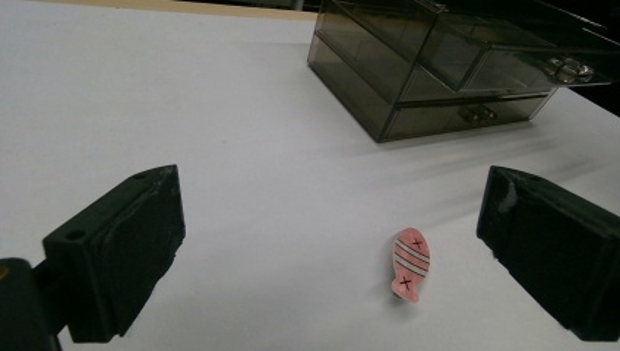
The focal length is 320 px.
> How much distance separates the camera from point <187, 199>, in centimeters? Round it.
18
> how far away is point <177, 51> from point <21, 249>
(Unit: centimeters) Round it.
21
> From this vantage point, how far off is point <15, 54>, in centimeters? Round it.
24
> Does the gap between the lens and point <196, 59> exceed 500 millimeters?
no
